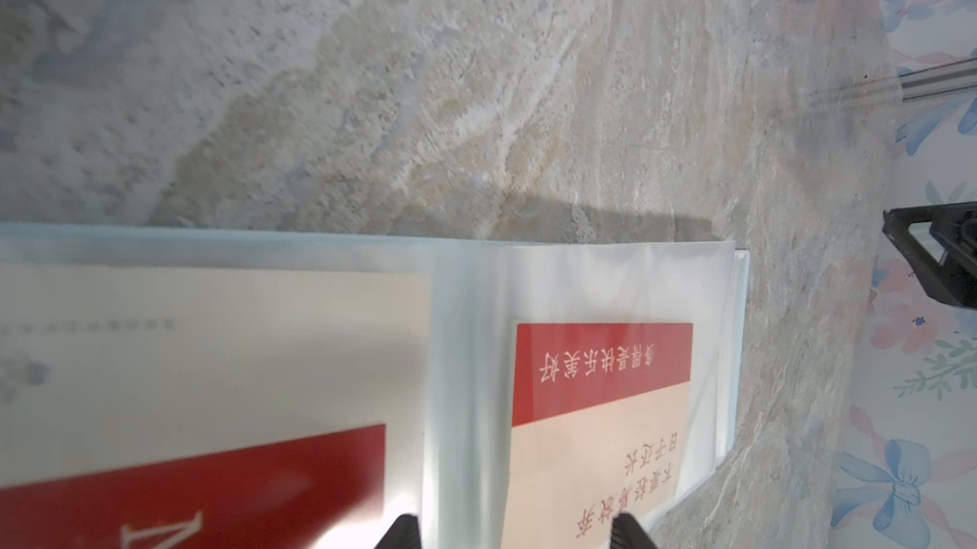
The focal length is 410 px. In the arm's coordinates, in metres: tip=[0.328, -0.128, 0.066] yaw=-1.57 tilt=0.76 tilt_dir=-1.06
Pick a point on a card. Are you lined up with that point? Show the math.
Card: at (599, 378)
Where the gripper would land if lowered vertically: (443, 467)
Error right in the image: about 0.071 m
Error up in the image: about 0.011 m
Image right, in the arm's axes = (cos(yaw), sin(yaw)) = (cos(-1.57), sin(-1.57)) = (0.001, -1.000)
Image up, in the arm's axes = (-sin(yaw), cos(yaw)) = (1.000, 0.001)
Move = error right * image right + error up * image up = 0.071 * (0.001, -1.000) + 0.011 * (1.000, 0.001) = (0.011, -0.071) m
New position = tip + move = (0.328, -0.128) + (0.011, -0.071) = (0.339, -0.199) m
Length of the move = sqrt(0.011^2 + (-0.071)^2) = 0.072 m
Lined up (within 0.02 m)? 0.072 >= 0.02, so no
